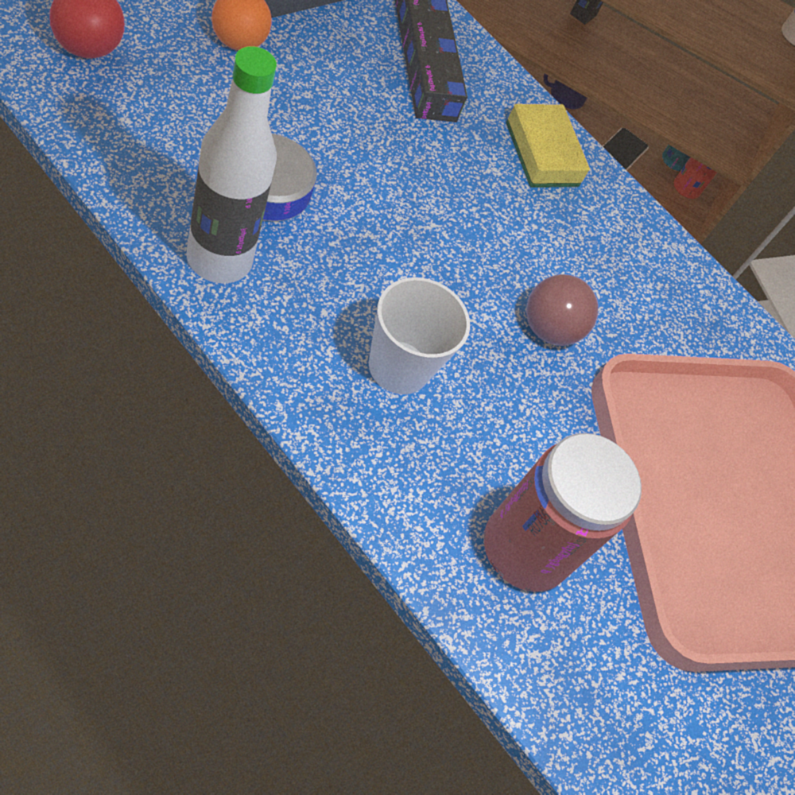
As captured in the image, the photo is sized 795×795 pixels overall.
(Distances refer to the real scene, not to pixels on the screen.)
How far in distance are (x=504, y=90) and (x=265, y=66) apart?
472 millimetres

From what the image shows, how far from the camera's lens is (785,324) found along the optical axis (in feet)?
7.08

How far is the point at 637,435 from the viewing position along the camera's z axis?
3.108ft

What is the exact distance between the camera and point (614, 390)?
3.170 feet

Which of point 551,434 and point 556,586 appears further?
point 551,434

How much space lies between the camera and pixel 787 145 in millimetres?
2776

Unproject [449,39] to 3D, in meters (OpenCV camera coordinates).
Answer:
(0.056, -0.387, 1.104)

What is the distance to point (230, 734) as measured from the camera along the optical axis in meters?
1.64

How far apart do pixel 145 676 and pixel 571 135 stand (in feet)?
3.58

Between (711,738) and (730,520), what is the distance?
7.91 inches

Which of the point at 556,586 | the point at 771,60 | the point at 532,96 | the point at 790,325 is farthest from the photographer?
the point at 790,325

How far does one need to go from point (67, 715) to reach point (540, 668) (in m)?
1.04

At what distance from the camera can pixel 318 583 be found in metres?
1.80

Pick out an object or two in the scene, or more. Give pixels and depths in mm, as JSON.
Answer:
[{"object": "bottle", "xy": [234, 174], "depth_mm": 797}, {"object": "ball", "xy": [562, 309], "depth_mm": 926}]

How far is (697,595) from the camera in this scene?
87.8 cm

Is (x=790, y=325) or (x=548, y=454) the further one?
(x=790, y=325)

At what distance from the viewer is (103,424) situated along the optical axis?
1.85 m

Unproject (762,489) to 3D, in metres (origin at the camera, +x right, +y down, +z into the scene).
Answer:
(0.340, 0.086, 0.953)
